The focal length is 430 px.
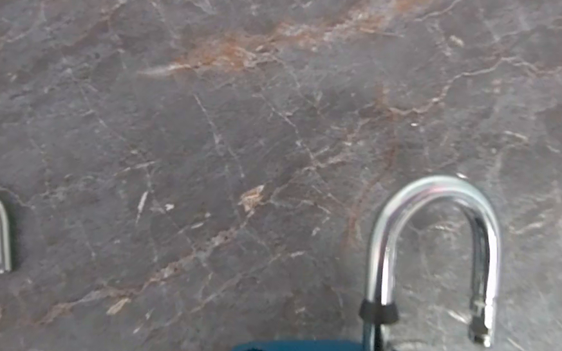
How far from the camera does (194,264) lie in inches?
4.93

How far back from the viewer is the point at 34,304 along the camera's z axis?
0.415ft

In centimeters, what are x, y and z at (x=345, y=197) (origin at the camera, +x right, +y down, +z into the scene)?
(1.9, 0.6, 12.4)

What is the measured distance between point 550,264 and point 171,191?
0.111 m

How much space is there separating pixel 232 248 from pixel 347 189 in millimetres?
36

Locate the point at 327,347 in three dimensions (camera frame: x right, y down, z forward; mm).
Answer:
(11, 35, 97)

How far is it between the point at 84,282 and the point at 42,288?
12mm

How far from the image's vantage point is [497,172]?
123mm

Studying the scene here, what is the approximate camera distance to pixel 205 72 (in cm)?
12.7

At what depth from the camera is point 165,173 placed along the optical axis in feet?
0.415

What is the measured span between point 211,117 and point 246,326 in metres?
0.057

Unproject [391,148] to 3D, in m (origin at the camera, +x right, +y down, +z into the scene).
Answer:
(0.033, -0.008, 0.124)

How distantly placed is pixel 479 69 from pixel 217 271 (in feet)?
0.311

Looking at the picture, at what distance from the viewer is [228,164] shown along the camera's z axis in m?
0.126

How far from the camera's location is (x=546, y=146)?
0.403 ft

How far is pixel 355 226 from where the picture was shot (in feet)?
0.407

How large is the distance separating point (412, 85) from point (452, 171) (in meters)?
0.026

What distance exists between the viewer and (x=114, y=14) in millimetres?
129
